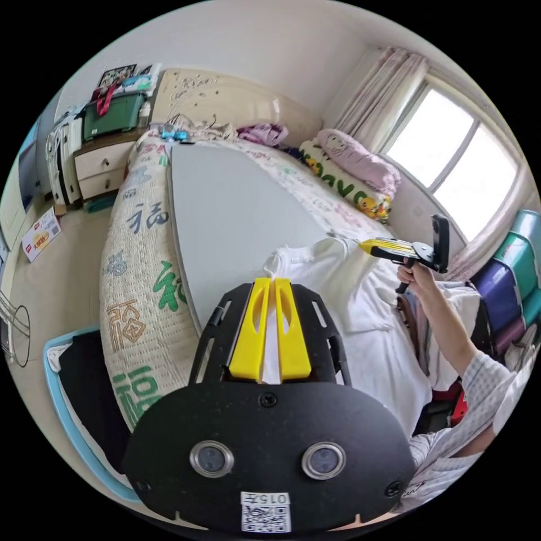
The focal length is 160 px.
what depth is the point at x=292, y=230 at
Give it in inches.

I'd say 17.8in.

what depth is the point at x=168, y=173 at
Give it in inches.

I'd say 17.0in.

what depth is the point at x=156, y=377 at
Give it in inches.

I'd say 6.0in.

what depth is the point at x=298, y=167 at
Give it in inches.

I'd say 44.0in.

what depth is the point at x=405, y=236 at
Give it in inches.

I'd say 50.4in.

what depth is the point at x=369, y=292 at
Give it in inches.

I'd say 16.8in.

